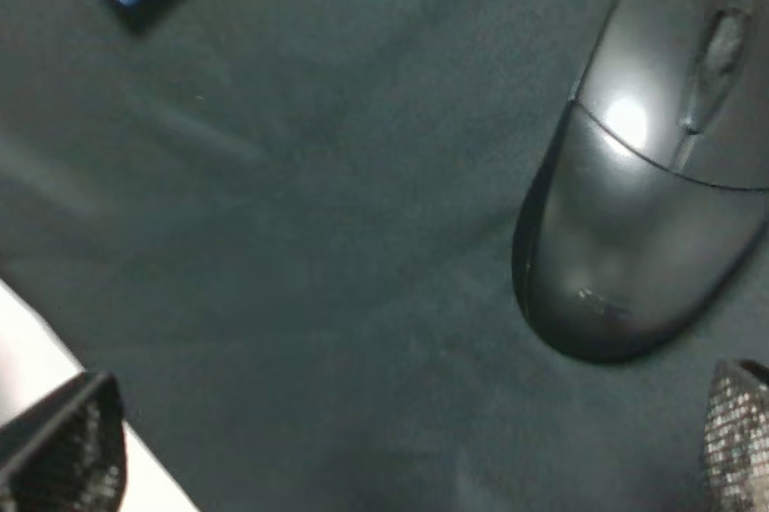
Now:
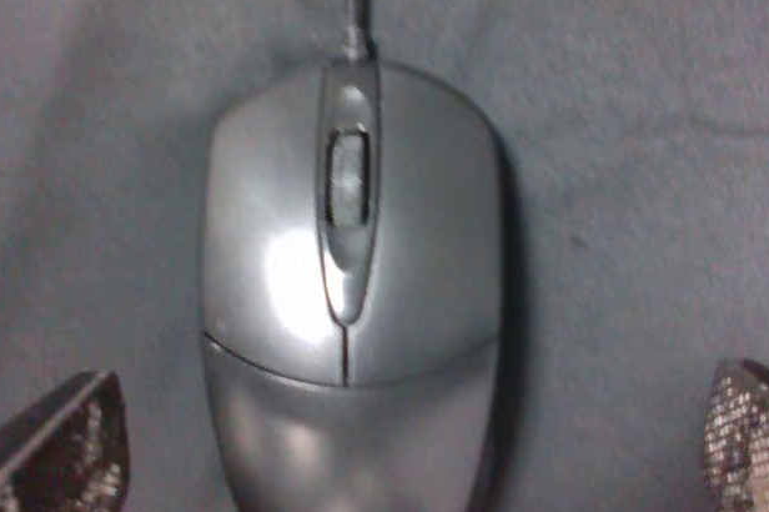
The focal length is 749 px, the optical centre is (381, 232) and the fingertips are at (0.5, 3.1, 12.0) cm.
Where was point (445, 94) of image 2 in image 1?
out of view
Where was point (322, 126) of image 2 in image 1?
[716, 0]
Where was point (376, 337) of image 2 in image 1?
[708, 150]
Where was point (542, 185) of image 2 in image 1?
out of view
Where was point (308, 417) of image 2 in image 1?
[629, 180]
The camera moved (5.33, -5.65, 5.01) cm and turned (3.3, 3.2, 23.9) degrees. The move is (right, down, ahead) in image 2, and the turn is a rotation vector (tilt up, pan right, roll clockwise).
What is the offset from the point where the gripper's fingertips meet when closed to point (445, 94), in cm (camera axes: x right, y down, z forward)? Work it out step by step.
Match in image 1: out of view, so can't triangulate
Depth by eye ≈ 14.7 cm
Right of the camera = (x − centre x) × depth ÷ focal length = (445 − 381) × 14.7 ÷ 749 = 1.3 cm
Down from the camera = (y − centre y) × depth ÷ focal length = (94 − 232) × 14.7 ÷ 749 = -2.7 cm
From the fingertips = (right, down, depth) − fingertips = (1.3, -2.7, 14.7) − (0.5, 3.1, 12.0) = (0.8, -5.8, 2.7) cm
Between the fingers? no
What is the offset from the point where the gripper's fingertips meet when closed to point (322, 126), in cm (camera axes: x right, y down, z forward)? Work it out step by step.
Match in image 1: (716, 0)
Lens distortion: small
Corrected for the turn = (716, 0) rotated by (-3.3, -3.2, -23.9) degrees = (554, -53)
Parallax in x = 554 − 322 = 232 px
Pixels from centre = 554 − 381 = 173 px
Depth = (focal length × move right − pixels from centre × move ahead) ÷ parallax = (749 × 5.33 − 173 × 5.01) ÷ 232 = (3992.17 − 866.73) ÷ 232 = 3125.44 ÷ 232 = 13.5 cm
Right of the camera = (x − centre x) × depth ÷ focal length = (322 − 381) × 13.5 ÷ 749 = -1.1 cm
Down from the camera = (y − centre y) × depth ÷ focal length = (126 − 232) × 13.5 ÷ 749 = -1.9 cm
From the fingertips = (right, down, depth) − fingertips = (-1.1, -1.9, 13.5) − (0.5, 3.1, 12.0) = (-1.6, -5.0, 1.5) cm
Between the fingers? no
